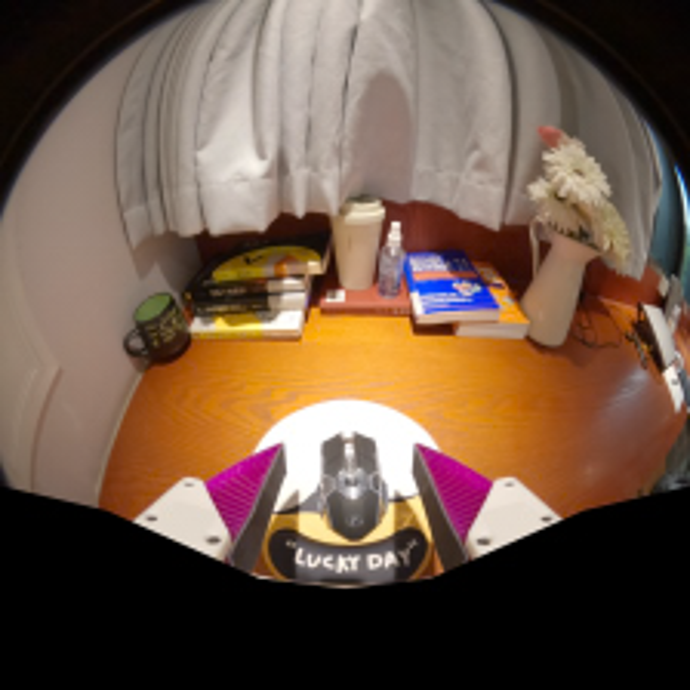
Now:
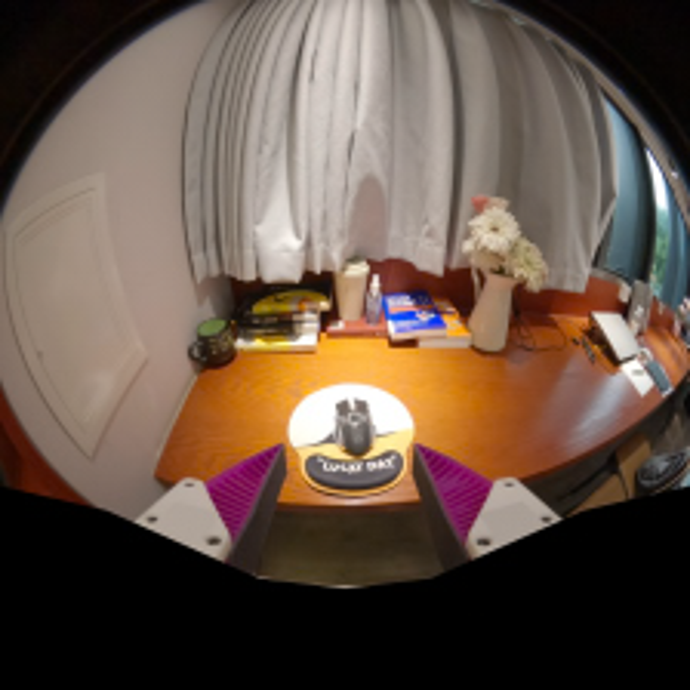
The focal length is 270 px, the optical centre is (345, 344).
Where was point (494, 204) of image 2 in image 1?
[569, 142]
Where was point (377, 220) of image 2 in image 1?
[397, 140]
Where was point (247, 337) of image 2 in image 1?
[206, 317]
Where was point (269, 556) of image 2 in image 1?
hidden
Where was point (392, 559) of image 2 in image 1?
hidden
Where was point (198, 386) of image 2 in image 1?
[141, 391]
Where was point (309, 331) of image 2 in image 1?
[291, 306]
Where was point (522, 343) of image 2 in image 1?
[582, 336]
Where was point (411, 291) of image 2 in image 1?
[444, 250]
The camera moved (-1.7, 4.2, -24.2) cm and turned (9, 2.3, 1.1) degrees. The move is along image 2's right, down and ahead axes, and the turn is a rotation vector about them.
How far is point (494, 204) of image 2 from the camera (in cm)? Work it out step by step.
In image 1: (569, 142)
Lens distortion: too large to triangulate
Depth by eye ≈ 47.8 cm
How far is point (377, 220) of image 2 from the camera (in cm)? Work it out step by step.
In image 1: (397, 140)
Lens distortion: too large to triangulate
Depth by eye ≈ 61.8 cm
